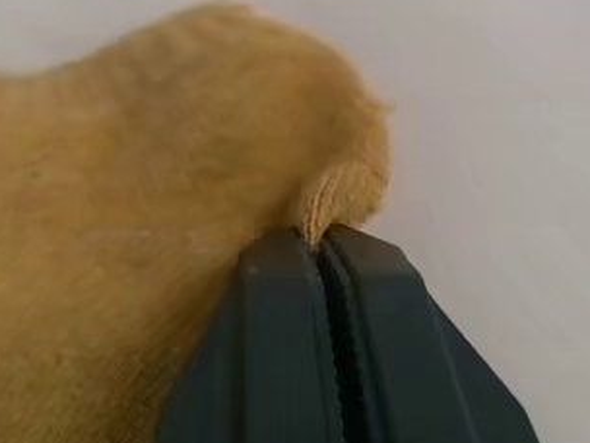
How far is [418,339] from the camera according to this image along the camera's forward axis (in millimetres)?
70

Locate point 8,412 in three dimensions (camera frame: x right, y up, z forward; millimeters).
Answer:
(-34, -23, 89)

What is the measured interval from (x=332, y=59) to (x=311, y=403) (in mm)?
58

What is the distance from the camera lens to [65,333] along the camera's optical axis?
0.096 m

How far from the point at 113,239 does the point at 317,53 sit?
0.039m

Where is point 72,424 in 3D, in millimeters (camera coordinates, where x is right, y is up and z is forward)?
(-26, -24, 88)

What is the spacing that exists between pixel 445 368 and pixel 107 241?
0.053 m

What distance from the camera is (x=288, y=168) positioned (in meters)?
0.103

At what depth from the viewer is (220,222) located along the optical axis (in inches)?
4.03

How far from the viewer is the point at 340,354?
0.238 ft

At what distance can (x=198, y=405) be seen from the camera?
0.212 ft

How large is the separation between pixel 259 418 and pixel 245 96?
0.055 m

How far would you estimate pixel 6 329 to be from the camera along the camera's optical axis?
0.312 ft

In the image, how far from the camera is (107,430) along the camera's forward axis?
88mm

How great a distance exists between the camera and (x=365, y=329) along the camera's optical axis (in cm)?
7.1

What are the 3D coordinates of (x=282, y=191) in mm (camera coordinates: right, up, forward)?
(-2, 4, 102)
